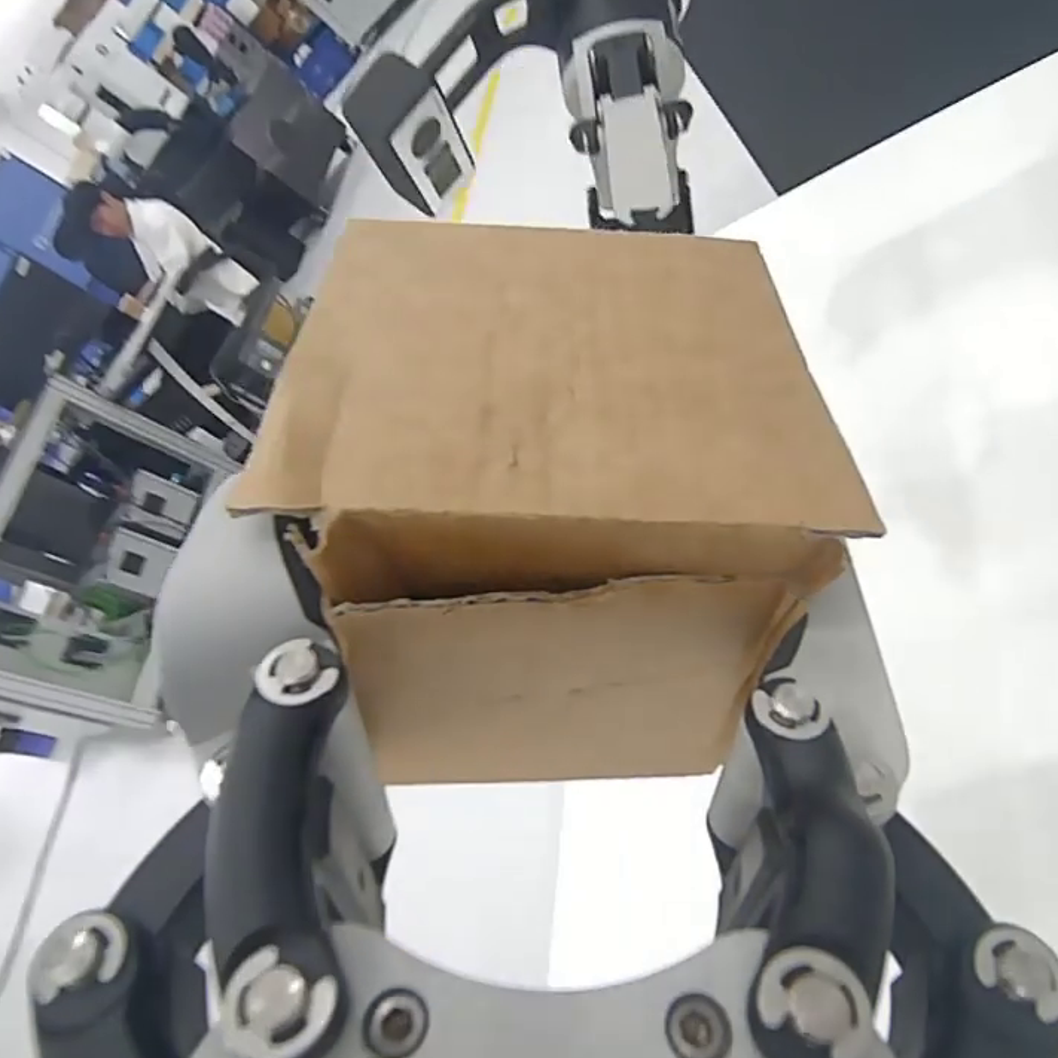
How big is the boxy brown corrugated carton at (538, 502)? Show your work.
True size ≈ 8.1 cm
Endpoints: (231, 502), (871, 502)
Apparent size = 871 - 231 = 640 px
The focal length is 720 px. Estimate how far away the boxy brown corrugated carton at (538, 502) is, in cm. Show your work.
Distance = focal length · true size / apparent size = 720 · 8.1 / 640 = 9.1 cm
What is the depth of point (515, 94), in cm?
317.3
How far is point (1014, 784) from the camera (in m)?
0.38
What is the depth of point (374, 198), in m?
3.94
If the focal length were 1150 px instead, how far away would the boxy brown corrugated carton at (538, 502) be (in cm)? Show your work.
Distance = focal length · true size / apparent size = 1150 · 8.1 / 640 = 14.6 cm
